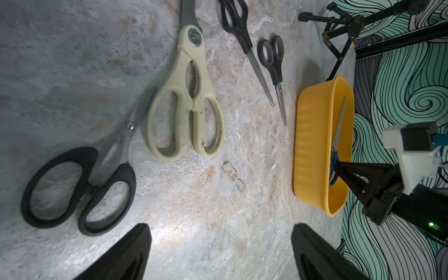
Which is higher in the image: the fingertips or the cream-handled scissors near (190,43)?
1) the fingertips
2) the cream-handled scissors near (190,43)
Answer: 2
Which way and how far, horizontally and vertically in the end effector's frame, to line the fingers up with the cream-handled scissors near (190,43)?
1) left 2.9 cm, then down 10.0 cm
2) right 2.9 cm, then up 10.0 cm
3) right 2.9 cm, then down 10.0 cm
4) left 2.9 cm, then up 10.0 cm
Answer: 4
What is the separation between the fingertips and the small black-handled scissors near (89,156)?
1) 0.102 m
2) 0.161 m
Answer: 1
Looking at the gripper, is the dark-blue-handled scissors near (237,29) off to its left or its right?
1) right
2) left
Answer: 1
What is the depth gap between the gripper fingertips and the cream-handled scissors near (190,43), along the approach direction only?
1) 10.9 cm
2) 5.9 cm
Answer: 1
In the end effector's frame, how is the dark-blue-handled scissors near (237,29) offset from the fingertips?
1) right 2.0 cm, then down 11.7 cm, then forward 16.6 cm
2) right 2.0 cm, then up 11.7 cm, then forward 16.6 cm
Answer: 2
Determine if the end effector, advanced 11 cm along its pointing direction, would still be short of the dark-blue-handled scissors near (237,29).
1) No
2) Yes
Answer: 2
